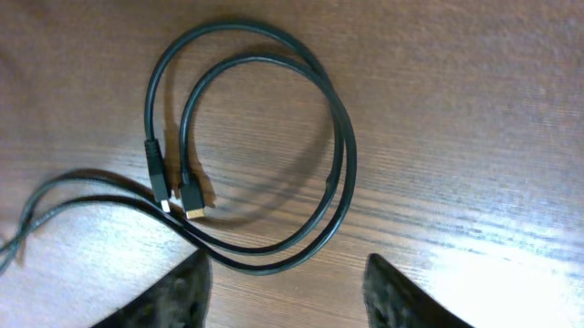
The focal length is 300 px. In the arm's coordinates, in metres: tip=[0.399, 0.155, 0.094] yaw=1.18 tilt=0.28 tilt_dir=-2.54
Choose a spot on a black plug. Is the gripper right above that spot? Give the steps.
Black plug: at (157, 171)
Going straight down, the gripper lands at: (327, 176)
Error right in the image ≈ -0.118 m
Error up in the image ≈ -0.003 m
Image right, in the arm's axes = (cos(yaw), sin(yaw)) = (cos(1.18), sin(1.18)) = (0.381, 0.925)
Image up, in the arm's axes = (-sin(yaw), cos(yaw)) = (-0.925, 0.381)
Move = error right · image right + error up · image up = -0.118 · (0.381, 0.925) + (-0.003) · (-0.925, 0.381) = (-0.042, -0.110) m
Target = tip + move = (0.399, 0.155) + (-0.042, -0.110) = (0.357, 0.045) m
Length of the move = √((-0.042)² + (-0.110)²) = 0.118 m
Lined up (within 0.02 m)? 0.118 ≥ 0.02, so no
